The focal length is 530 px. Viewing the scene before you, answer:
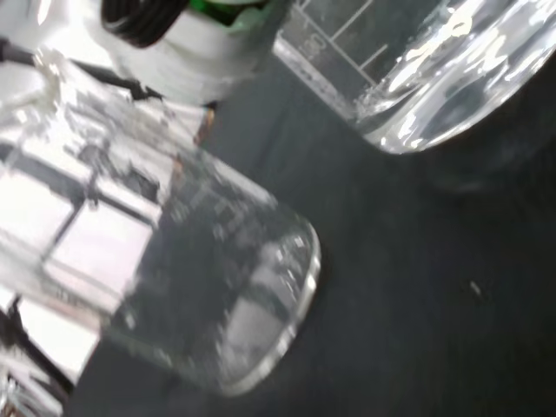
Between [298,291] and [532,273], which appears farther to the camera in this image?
[298,291]

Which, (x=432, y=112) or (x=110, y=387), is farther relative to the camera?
(x=110, y=387)

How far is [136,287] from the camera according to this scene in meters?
0.146

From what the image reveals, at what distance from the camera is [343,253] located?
0.157m

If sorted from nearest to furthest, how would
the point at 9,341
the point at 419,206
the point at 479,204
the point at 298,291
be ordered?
the point at 479,204, the point at 419,206, the point at 298,291, the point at 9,341

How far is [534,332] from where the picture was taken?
0.087 meters

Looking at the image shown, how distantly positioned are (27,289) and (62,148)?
39 millimetres

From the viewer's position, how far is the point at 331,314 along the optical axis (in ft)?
0.472

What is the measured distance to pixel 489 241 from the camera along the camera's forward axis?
0.108 meters

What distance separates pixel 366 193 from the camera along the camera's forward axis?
166 millimetres

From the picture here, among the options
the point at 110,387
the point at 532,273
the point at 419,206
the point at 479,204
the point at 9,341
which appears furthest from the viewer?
the point at 9,341

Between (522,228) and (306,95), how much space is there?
206mm

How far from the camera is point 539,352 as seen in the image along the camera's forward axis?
85mm

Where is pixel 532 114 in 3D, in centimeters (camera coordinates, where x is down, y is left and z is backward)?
(-2.1, -5.5, -11.8)

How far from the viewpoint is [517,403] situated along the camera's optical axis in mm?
83

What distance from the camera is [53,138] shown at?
0.429 ft

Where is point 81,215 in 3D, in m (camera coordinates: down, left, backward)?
(0.002, 0.051, -0.137)

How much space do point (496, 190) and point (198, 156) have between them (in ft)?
0.287

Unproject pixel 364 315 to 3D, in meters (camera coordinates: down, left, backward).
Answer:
(0.026, -0.021, -0.131)

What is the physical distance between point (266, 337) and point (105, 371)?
0.751 feet

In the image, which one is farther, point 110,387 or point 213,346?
point 110,387

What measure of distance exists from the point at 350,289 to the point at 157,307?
0.054m

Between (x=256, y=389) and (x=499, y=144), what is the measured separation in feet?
0.313
